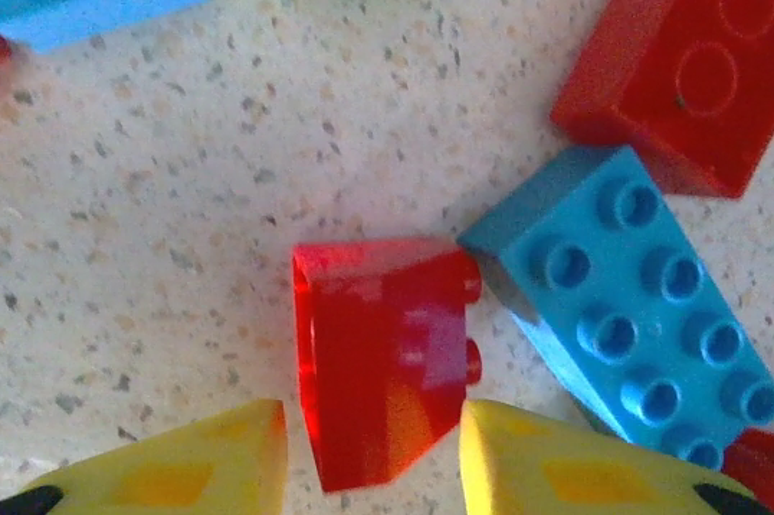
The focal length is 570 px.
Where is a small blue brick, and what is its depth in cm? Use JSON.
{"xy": [584, 252], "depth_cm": 9.5}
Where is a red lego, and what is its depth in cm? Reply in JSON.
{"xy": [694, 62], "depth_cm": 9.6}
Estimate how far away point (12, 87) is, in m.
0.094
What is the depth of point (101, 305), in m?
0.101
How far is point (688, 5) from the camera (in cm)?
9.4
